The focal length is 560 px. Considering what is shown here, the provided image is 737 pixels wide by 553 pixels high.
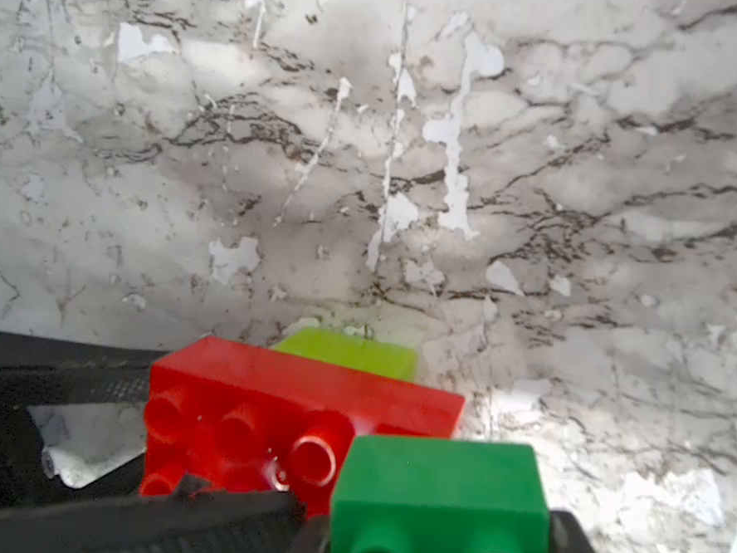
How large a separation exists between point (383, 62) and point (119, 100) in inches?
3.00

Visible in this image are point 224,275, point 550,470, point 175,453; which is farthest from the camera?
point 224,275

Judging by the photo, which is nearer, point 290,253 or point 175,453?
point 175,453

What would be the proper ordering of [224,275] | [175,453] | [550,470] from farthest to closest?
1. [224,275]
2. [550,470]
3. [175,453]

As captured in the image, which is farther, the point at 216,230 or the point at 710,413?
the point at 216,230

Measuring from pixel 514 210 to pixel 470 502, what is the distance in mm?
72

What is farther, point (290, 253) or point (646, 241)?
point (290, 253)

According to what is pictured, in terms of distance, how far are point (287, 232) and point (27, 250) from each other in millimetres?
85

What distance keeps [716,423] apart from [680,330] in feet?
0.069

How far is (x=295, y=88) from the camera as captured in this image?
0.460 feet

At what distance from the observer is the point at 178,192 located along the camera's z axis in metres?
0.156

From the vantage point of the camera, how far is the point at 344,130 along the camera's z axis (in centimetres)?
13.8

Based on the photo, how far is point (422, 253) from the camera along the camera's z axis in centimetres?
13.7

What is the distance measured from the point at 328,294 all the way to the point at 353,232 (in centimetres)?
1.7

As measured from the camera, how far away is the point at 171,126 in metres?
0.154

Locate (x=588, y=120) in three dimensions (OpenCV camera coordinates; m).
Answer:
(0.050, -0.033, 0.119)

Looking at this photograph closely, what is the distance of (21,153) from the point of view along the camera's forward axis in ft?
0.561

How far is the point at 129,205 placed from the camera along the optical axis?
0.162 m

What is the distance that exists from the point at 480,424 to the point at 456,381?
1.2cm

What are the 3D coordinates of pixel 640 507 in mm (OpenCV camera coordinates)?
(65, 51, 130)

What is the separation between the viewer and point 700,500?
12.5cm

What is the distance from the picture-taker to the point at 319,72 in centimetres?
13.7

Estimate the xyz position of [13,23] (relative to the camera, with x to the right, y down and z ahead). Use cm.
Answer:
(-9.9, -6.7, 16.4)
